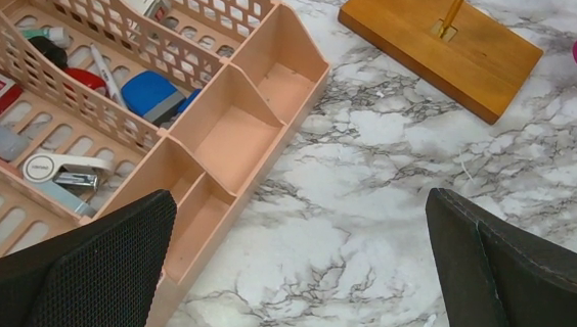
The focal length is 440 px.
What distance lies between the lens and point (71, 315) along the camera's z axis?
0.300 feet

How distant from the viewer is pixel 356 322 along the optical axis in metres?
0.370

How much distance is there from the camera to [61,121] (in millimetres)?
424

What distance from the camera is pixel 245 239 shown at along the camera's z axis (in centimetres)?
39.3

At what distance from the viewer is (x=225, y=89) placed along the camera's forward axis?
38.5cm

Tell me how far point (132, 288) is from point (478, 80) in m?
0.436

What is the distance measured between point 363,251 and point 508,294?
31.4 cm

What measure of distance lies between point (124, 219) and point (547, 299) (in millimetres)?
95

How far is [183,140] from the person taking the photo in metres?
0.362

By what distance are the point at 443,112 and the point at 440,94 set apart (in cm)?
2.3

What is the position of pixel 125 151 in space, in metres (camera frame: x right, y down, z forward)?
(-0.149, -0.011, 0.417)

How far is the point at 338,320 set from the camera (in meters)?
0.370

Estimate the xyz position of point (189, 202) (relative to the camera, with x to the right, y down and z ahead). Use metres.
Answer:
(-0.076, 0.030, 0.351)

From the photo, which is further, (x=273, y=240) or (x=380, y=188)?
(x=380, y=188)

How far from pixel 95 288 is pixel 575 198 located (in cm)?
46.9

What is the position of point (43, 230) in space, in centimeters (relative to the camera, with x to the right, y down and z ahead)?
(-20.3, 5.5, 38.5)

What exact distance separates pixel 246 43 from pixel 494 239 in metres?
0.314

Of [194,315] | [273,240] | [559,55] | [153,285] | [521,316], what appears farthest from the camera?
[559,55]

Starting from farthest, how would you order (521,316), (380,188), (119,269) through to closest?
(380,188) → (119,269) → (521,316)

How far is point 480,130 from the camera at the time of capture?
0.457 metres

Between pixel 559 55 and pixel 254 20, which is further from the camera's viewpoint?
pixel 559 55

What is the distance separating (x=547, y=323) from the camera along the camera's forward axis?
71 mm

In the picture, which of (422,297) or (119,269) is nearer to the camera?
(119,269)
